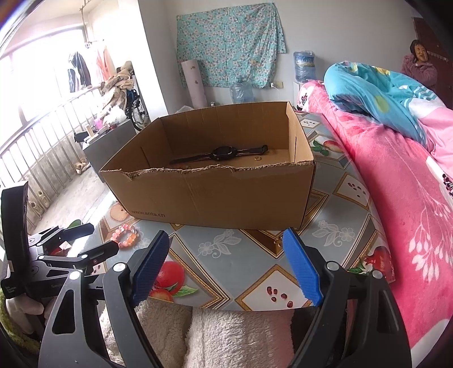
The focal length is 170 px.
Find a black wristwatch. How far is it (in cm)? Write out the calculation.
Location: (224, 153)
Endpoints: (174, 159), (268, 147)
Size in the image = sqrt((268 - 174)^2 + (159 - 147)^2) = 95 px
Physical size ≈ 22.7 cm
Distance from the camera = focal length * physical size / size in the image = 170 * 22.7 / 95 = 40.6 cm
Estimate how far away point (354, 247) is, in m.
0.17
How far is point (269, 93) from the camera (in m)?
1.94
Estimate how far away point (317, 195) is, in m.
0.25
